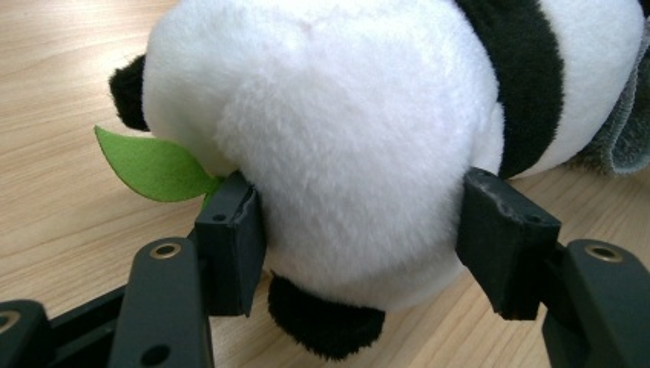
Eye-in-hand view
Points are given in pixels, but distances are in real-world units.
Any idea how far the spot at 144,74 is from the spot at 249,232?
~58mm.
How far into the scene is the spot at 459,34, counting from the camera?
~108mm.
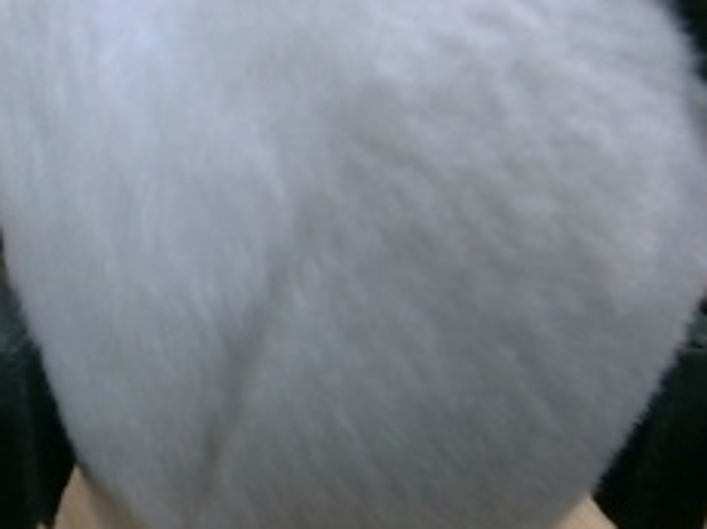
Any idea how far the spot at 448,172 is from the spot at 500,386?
~22mm.
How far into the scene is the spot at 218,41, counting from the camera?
~64mm.
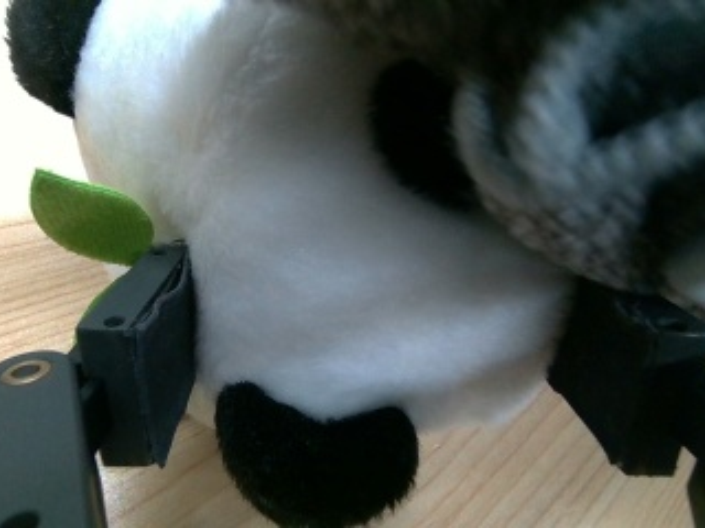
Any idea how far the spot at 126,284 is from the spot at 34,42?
~75mm.
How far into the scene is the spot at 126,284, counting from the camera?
~72mm.
